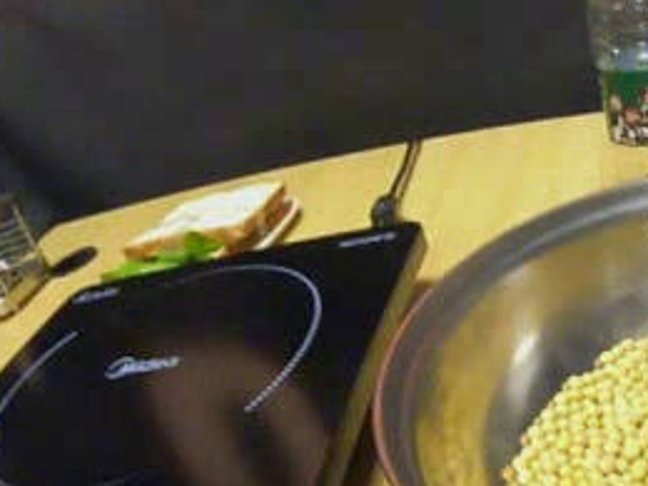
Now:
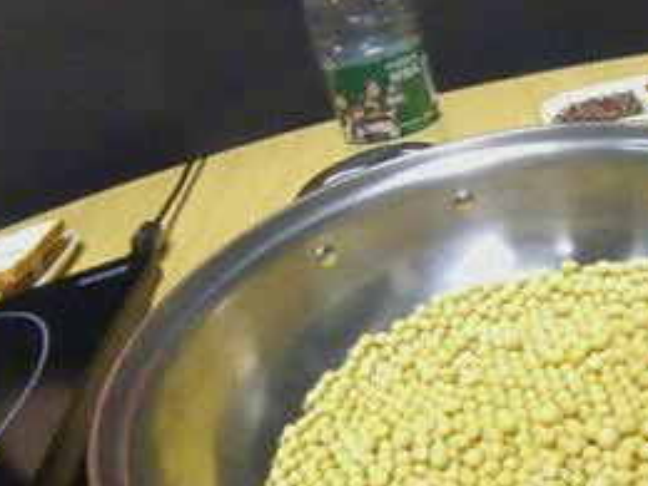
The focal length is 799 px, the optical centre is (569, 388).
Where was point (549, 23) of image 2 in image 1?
out of view
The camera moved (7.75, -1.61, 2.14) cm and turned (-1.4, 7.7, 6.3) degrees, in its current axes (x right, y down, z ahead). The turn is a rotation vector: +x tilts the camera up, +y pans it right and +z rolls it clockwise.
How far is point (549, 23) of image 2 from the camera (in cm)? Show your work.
In image 1: out of view, so can't triangulate
Estimated depth ≈ 73.4 cm
